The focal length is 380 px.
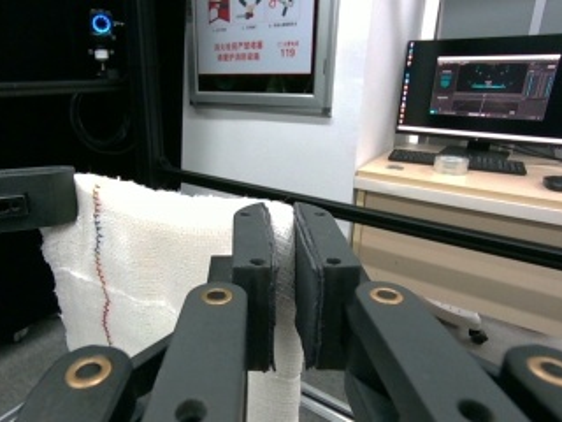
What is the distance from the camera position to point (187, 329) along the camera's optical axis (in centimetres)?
6.0

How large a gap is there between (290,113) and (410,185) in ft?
1.575

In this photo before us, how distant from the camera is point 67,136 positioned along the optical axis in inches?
50.06

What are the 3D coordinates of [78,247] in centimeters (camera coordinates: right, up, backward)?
(-9.7, -1.7, -17.4)

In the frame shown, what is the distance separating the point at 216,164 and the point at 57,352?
39.98 inches

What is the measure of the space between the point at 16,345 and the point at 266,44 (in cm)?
155.7

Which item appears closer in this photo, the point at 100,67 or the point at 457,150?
the point at 100,67

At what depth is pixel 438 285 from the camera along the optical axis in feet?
4.389

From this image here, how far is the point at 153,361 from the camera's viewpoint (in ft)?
0.212

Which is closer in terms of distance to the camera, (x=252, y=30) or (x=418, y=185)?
(x=418, y=185)

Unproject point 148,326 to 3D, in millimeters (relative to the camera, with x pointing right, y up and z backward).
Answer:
(-62, -54, -173)

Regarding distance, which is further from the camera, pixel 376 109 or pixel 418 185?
pixel 376 109

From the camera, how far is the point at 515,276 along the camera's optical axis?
1.206 meters

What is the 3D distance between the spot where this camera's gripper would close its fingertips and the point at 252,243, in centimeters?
2.4

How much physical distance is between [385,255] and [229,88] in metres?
0.859

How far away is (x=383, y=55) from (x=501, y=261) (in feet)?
2.501

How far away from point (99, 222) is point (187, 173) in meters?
1.207

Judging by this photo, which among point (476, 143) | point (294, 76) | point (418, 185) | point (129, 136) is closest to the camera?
point (418, 185)

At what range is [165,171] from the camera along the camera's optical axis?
1.382m

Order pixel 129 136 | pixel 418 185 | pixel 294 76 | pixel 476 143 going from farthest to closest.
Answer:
1. pixel 476 143
2. pixel 129 136
3. pixel 294 76
4. pixel 418 185

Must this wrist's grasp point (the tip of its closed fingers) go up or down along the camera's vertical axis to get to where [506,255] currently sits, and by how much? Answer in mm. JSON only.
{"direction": "down", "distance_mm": 91}

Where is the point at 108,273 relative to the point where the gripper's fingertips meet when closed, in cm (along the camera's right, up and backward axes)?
(-8.1, -2.3, -6.2)

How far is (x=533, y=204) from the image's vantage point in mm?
1090

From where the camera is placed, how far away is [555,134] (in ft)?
4.467

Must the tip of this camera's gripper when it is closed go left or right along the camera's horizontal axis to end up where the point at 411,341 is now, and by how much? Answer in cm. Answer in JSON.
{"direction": "right", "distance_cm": 2.2}

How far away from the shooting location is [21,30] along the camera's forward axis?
1.071 m

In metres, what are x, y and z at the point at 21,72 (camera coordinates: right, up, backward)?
(-0.793, 0.423, -1.094)
